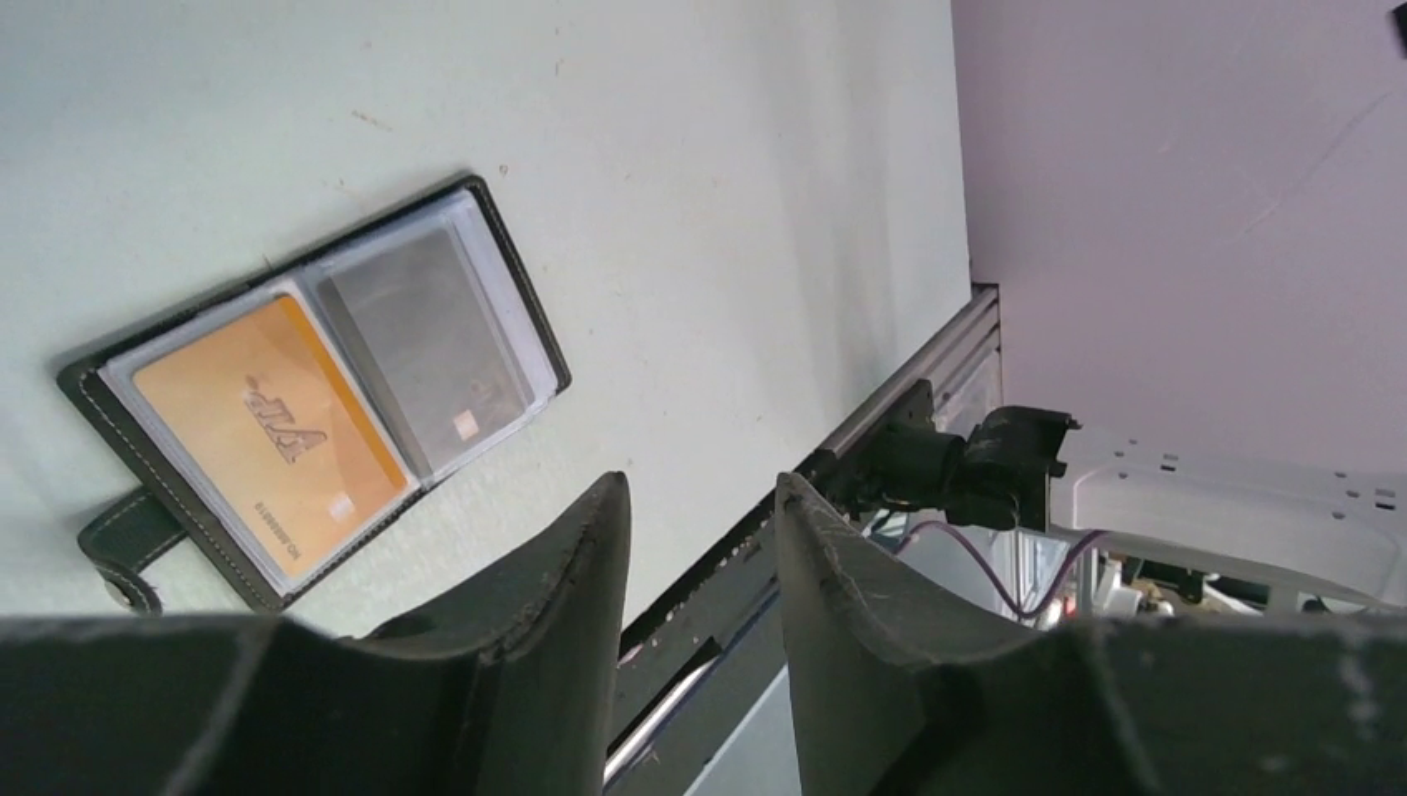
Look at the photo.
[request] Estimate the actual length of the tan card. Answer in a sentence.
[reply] Taking its longest dimension, the tan card measures about 84 millimetres.
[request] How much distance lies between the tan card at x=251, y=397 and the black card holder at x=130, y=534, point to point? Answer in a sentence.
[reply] The distance from the tan card at x=251, y=397 to the black card holder at x=130, y=534 is 53 millimetres.
